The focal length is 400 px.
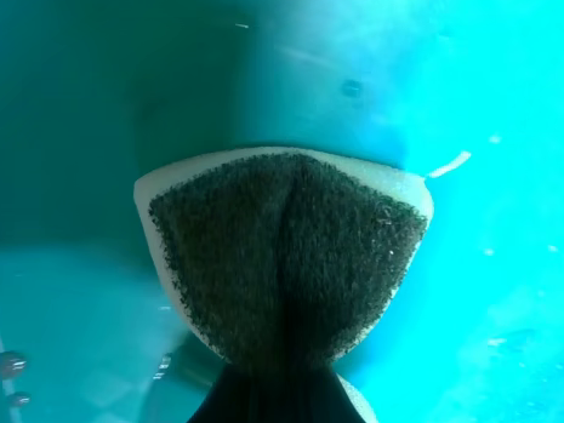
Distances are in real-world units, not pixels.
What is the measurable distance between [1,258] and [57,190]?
0.070 feet

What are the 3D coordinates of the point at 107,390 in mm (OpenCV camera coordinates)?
(-47, 48, 104)

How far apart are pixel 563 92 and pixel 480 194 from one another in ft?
0.092

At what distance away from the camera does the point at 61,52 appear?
70 mm

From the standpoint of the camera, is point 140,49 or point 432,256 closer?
point 140,49

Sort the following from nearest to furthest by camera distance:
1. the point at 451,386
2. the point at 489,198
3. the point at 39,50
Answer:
the point at 39,50
the point at 489,198
the point at 451,386

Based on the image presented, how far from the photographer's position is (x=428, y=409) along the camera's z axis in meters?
0.130

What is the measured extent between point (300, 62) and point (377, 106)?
1.9 centimetres

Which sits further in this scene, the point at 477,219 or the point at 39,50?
the point at 477,219

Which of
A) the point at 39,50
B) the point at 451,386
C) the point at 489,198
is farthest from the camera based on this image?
the point at 451,386

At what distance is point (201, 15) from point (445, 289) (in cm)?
9.0

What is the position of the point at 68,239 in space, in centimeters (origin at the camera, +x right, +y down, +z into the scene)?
(-4.6, 0.6, 8.4)

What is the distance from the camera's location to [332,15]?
0.075 m

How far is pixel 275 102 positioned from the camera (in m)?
0.079

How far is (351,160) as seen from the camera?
0.280 feet

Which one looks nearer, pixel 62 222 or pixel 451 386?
pixel 62 222

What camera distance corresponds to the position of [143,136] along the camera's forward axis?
78 millimetres

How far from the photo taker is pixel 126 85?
7.3cm

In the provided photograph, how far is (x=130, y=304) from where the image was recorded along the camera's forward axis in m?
0.093

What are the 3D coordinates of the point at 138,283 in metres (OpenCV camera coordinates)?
(-0.033, 0.017, 0.091)

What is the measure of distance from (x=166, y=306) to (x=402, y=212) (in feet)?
0.194

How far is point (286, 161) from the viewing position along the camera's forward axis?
0.079 metres

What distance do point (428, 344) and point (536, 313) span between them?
0.034 meters
